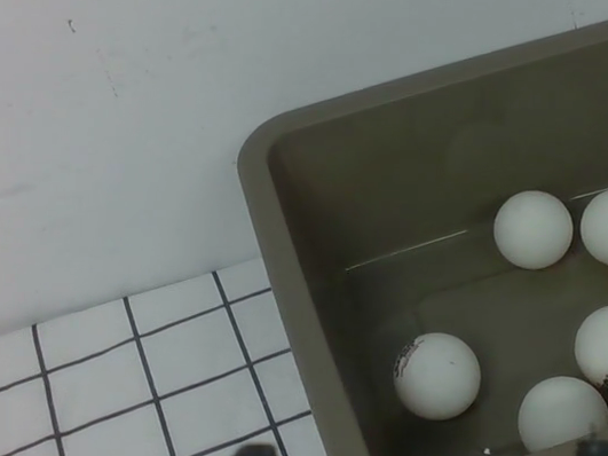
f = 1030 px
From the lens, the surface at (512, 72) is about 499mm away.
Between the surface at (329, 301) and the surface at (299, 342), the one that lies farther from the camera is the surface at (329, 301).
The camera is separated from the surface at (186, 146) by 504mm.
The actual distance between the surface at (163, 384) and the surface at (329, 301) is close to 95mm.
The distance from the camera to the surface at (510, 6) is 494mm.
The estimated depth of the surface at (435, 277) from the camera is 532mm.
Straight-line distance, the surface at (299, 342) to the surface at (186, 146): 137mm.
